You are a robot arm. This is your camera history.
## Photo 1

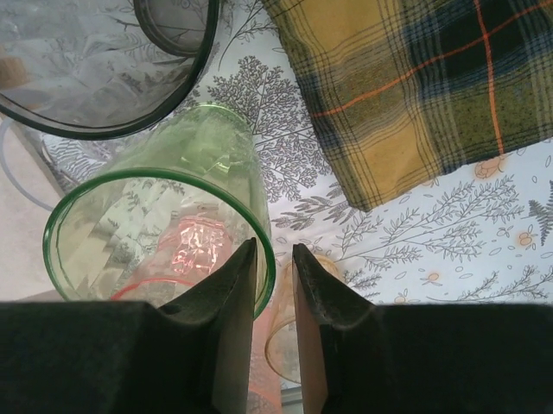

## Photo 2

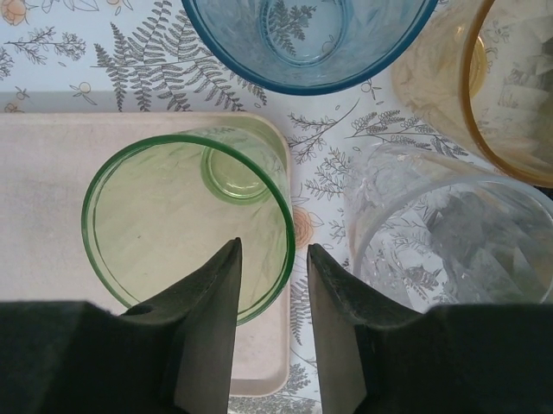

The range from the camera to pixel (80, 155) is 266 millimeters.
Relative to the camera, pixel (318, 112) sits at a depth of 248 millimeters.
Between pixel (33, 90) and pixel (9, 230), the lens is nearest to pixel (33, 90).
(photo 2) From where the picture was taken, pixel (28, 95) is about 255 millimeters away.
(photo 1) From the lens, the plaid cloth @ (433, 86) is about 200 millimeters away.
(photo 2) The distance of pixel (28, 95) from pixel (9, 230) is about 121 millimeters.
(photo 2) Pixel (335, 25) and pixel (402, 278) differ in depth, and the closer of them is pixel (335, 25).
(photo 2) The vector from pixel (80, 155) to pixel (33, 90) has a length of 57 millimeters.
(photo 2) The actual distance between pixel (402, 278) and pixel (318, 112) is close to 157 millimeters.
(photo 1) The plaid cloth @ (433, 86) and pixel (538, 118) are 68 millimeters apart.
